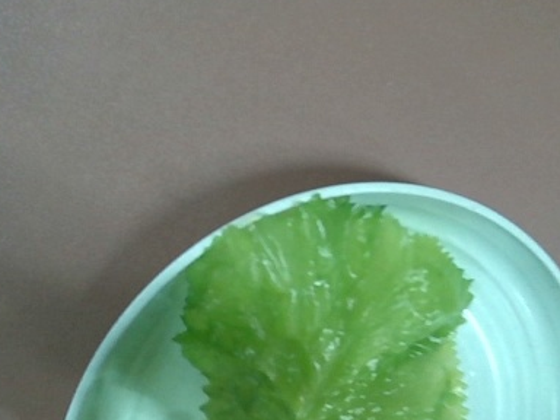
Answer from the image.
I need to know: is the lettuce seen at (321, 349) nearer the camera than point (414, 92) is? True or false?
true
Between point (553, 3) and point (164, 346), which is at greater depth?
point (553, 3)
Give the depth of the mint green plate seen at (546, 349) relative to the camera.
20.5 centimeters
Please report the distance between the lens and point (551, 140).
22.3 centimeters
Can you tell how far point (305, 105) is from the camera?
19.8 centimeters
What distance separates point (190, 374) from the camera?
18.4 centimeters
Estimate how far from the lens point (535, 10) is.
21.8 centimeters
